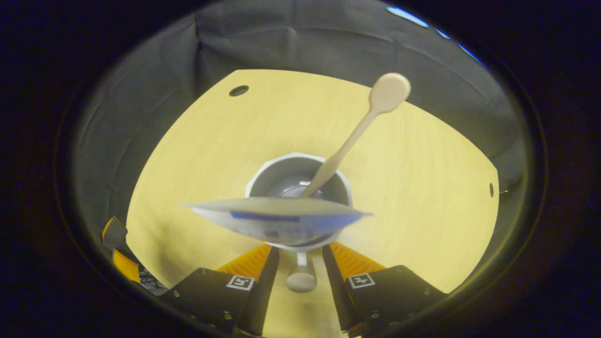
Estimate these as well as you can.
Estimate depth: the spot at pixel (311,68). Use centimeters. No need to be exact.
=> I'd estimate 38 centimeters.
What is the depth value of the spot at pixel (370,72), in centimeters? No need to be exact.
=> Looks like 31 centimeters.
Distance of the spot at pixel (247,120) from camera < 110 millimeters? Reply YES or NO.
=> NO
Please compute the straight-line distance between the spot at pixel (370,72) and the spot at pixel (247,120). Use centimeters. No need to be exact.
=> Approximately 37 centimeters.
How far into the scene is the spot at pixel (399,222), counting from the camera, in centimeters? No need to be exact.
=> 18 centimeters, roughly.
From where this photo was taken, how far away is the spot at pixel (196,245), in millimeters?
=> Maybe 168 millimeters.
